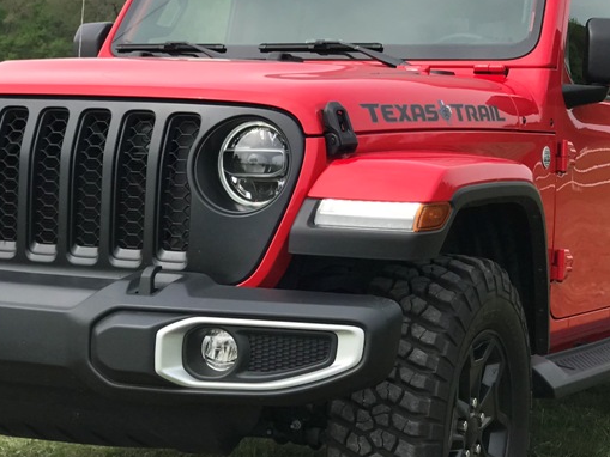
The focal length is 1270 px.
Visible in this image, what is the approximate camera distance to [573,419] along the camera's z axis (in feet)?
18.7

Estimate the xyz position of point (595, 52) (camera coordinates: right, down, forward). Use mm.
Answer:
(941, -573, 4214)

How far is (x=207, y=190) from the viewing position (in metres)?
3.03

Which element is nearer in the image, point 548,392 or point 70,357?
point 70,357

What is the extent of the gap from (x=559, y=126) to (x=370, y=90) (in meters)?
1.21

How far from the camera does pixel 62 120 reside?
10.5ft

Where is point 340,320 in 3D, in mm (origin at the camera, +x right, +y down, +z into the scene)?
(79, 201, 2790)

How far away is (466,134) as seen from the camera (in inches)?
142

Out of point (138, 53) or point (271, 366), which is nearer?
point (271, 366)

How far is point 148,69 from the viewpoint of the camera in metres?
3.35

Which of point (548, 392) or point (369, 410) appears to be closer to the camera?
point (369, 410)

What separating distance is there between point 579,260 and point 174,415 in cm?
192

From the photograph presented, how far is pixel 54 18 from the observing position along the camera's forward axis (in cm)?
3024

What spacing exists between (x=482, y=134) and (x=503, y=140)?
0.53ft

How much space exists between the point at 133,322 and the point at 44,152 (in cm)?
59

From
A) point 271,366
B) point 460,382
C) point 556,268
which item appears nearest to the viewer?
point 271,366

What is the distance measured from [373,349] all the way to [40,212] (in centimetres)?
96

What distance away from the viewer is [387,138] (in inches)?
128

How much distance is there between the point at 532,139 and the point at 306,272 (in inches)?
45.6

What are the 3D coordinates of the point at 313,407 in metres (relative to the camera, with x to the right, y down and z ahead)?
(0.02, 0.48, 3.36)

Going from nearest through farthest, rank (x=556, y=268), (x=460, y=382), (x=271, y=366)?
(x=271, y=366) → (x=460, y=382) → (x=556, y=268)

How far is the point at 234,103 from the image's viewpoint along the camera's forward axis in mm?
3020

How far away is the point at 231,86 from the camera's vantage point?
305 centimetres
